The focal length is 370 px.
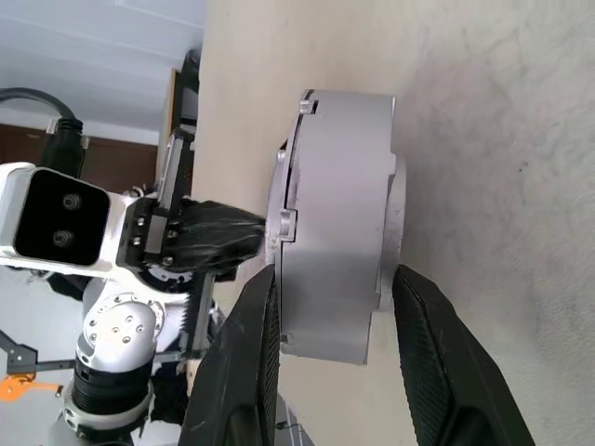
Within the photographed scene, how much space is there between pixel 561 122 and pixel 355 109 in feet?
0.179

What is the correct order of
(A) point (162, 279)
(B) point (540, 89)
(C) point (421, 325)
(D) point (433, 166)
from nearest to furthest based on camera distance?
(C) point (421, 325) → (B) point (540, 89) → (D) point (433, 166) → (A) point (162, 279)

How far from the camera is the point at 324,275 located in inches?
3.55

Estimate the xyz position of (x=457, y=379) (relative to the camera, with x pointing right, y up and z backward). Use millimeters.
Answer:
(28, -27, -63)

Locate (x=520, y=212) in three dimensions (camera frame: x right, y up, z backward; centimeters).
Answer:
(6.4, 0.3, -10.3)

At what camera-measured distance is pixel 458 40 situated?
5.10 inches

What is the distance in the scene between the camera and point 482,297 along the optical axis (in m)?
0.113

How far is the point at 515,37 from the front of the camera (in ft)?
0.360

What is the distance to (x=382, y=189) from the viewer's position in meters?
0.088

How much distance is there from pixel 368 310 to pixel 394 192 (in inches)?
1.17

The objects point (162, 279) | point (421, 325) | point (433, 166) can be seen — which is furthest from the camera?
point (162, 279)

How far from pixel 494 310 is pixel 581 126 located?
0.055 m

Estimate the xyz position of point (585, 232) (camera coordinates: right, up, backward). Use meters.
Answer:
(0.071, -0.003, -0.088)

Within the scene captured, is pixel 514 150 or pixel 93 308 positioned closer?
pixel 514 150

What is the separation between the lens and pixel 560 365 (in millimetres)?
91

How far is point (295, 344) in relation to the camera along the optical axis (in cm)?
9.8

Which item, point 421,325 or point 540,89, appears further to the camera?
point 540,89

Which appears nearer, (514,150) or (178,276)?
(514,150)

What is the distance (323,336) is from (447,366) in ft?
0.118

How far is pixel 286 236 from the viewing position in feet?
0.297

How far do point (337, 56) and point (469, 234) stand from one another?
5.47 inches

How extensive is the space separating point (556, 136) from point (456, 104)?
0.038 metres

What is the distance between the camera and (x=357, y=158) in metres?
0.091
